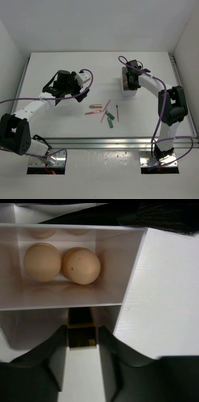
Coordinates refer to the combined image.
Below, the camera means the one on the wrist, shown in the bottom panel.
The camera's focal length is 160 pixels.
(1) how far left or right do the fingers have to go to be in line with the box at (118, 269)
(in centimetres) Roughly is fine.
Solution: right by 3
